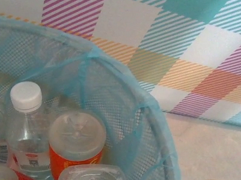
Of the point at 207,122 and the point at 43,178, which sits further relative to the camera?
the point at 207,122

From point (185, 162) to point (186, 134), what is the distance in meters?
0.074

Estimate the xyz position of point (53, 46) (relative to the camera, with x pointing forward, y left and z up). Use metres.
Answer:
(0.231, 0.066, 0.042)

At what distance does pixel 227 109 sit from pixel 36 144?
517 millimetres

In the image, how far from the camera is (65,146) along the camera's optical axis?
224 mm

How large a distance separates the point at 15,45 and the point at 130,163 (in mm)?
161

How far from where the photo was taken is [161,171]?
187mm

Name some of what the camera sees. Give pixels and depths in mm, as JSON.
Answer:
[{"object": "bin", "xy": [158, 122], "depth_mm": 206}, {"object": "white-cap bottle", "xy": [27, 117], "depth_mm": 257}, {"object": "table", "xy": [227, 151], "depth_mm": 610}]

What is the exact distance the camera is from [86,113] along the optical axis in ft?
0.789

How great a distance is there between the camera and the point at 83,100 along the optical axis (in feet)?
0.847

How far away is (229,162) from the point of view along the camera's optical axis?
59.2 centimetres

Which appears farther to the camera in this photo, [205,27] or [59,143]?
[205,27]

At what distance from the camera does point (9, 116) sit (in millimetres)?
264

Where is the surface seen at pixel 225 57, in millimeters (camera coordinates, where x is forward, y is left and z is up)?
(474, -201, 61)

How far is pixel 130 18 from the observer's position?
391 mm

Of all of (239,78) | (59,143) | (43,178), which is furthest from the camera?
(239,78)

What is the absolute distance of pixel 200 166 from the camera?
552 millimetres

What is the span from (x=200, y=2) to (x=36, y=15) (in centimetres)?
25.6
